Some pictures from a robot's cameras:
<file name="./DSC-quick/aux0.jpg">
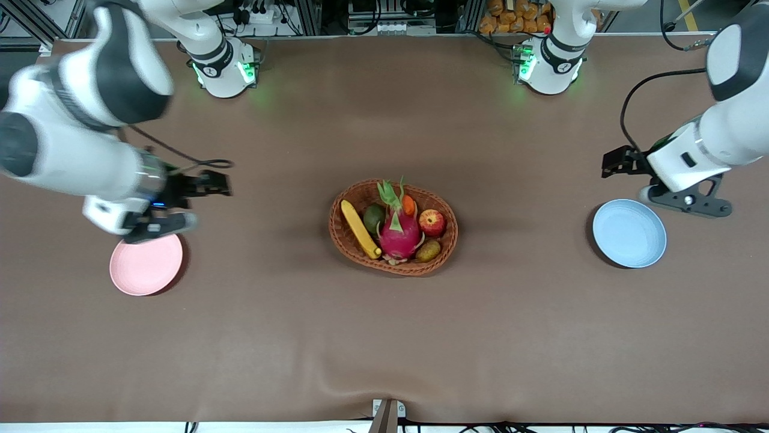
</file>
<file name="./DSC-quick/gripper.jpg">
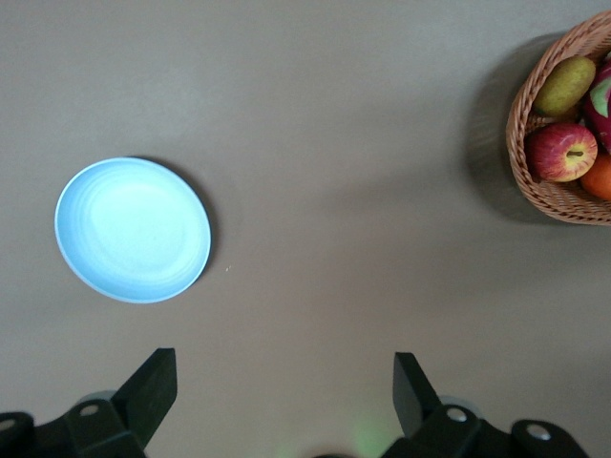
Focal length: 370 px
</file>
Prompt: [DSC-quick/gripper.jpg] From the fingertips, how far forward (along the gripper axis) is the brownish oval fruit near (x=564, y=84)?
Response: 26.6 cm

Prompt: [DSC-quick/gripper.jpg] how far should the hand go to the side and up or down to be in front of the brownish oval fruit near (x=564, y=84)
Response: 29.7 cm right / 20.7 cm up

